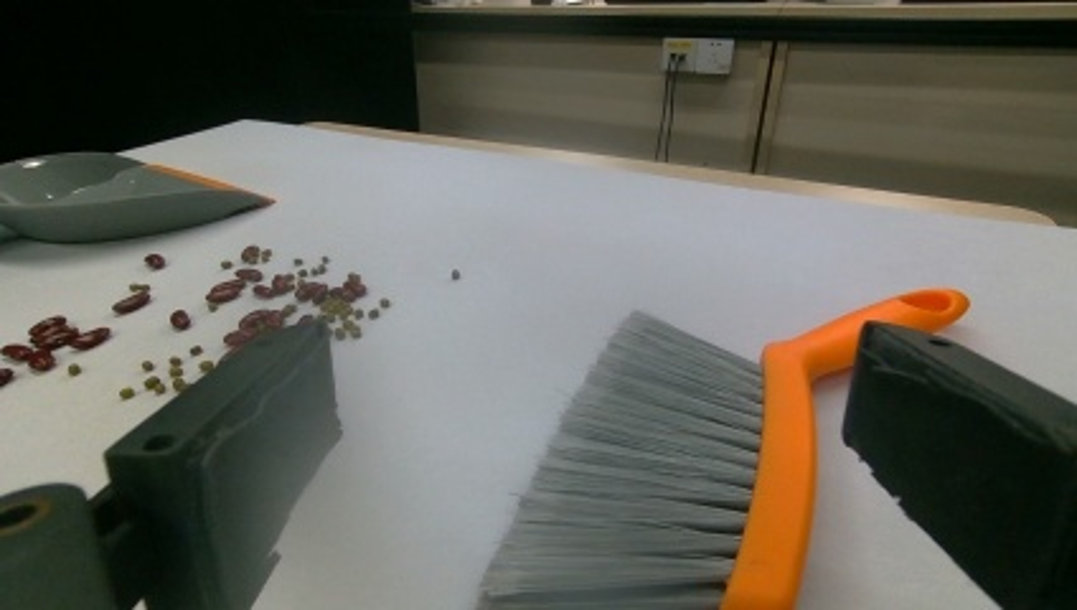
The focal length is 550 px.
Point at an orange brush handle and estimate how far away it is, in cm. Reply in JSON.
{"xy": [806, 357], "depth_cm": 21.1}
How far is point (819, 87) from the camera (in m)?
1.299
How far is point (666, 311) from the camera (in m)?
0.269
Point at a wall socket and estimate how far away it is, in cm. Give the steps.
Pixel: (704, 52)
Edge pixels: (661, 55), (730, 55)
Apparent size = 730 - 661 = 69 px
True size ≈ 16.7 cm
Distance = focal length × true size / apparent size = 550 × 16.7 / 69 = 133.1 cm
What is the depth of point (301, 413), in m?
0.078
